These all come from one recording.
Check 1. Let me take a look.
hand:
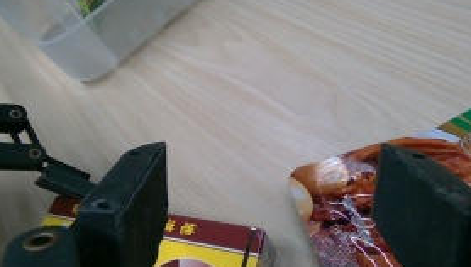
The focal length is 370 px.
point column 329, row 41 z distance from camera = 246 mm
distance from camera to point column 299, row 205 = 174 mm
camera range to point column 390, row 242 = 92 mm
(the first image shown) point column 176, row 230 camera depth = 166 mm
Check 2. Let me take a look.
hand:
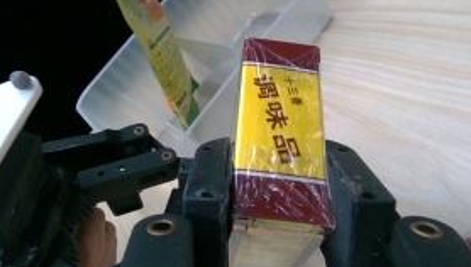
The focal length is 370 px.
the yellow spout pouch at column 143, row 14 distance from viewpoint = 288 mm
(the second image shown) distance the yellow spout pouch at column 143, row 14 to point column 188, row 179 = 241 mm
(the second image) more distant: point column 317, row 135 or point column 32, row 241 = Point column 32, row 241
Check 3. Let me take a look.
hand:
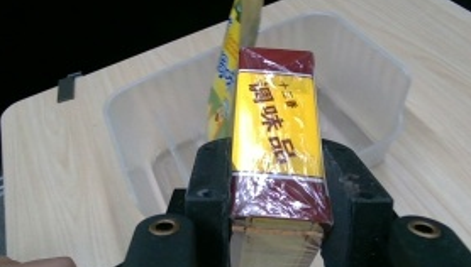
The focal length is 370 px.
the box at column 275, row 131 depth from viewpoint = 86 mm
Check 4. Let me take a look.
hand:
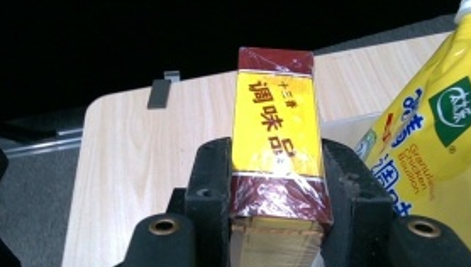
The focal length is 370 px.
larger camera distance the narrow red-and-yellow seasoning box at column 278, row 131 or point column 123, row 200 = Point column 123, row 200
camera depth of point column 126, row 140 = 388 mm
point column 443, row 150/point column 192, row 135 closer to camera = Point column 443, row 150
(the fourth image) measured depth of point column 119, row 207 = 340 mm
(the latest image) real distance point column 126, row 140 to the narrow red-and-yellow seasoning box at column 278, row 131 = 319 mm
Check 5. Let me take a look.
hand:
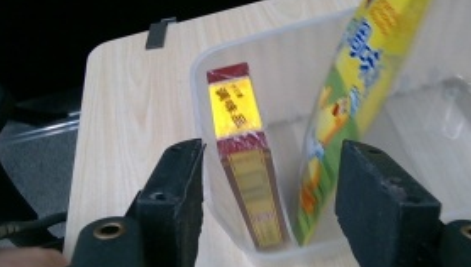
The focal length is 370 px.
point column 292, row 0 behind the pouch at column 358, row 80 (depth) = 245 mm
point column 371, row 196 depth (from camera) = 82 mm
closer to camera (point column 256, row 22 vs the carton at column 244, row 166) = The carton at column 244, row 166
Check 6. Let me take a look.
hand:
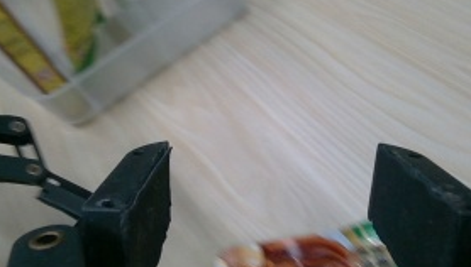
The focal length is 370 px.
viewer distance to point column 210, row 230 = 251 mm
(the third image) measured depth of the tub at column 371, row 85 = 343 mm
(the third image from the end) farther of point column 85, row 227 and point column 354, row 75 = Point column 354, row 75
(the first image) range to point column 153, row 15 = 292 mm
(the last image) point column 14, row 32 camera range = 265 mm
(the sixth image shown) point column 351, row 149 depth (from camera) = 263 mm
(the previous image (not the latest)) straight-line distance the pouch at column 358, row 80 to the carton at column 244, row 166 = 72 mm
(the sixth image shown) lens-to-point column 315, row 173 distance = 259 mm
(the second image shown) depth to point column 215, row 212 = 72 mm
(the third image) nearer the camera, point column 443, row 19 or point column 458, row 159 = Point column 458, row 159
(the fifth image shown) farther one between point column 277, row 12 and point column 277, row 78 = Point column 277, row 12
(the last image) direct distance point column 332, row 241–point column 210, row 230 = 81 mm
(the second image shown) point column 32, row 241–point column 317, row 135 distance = 132 mm
